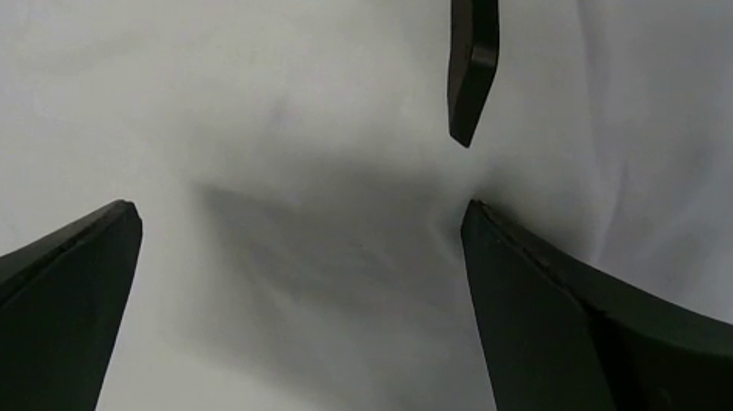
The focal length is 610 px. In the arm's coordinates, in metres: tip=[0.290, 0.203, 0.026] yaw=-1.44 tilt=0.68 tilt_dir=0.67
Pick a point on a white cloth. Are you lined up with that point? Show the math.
White cloth: pixel (207, 65)
Where the gripper would land if lowered straight down: (324, 197)
Error right in the image: about -0.034 m
Error up in the image: about 0.033 m
Image right, in the arm's axes = (cos(yaw), sin(yaw)) = (cos(-1.44), sin(-1.44)) = (0.130, -0.991)
Image up, in the arm's axes = (-sin(yaw), cos(yaw)) = (0.991, 0.130)
Move = error right * image right + error up * image up = -0.034 * (0.130, -0.991) + 0.033 * (0.991, 0.130) = (0.028, 0.038) m
New position = tip + move = (0.290, 0.203) + (0.028, 0.038) = (0.318, 0.241) m
Distance to move = sqrt(0.028^2 + 0.038^2) = 0.047 m
Lined up (within 0.02 m)? 0.047 >= 0.02, so no
